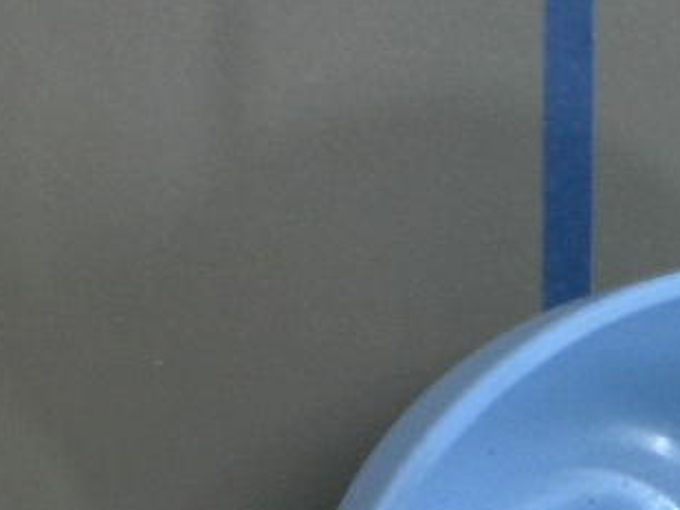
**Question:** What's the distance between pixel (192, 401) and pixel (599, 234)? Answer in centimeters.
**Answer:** Roughly 8.4 centimeters.

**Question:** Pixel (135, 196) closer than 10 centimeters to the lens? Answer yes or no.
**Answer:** no

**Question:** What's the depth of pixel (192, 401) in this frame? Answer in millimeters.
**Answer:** Close to 186 millimeters.

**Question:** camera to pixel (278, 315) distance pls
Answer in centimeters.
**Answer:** It's 18.8 centimeters away.

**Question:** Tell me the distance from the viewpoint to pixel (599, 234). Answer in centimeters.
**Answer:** About 20.3 centimeters from the camera.

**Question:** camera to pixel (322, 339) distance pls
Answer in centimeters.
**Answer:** 19.1 centimeters.

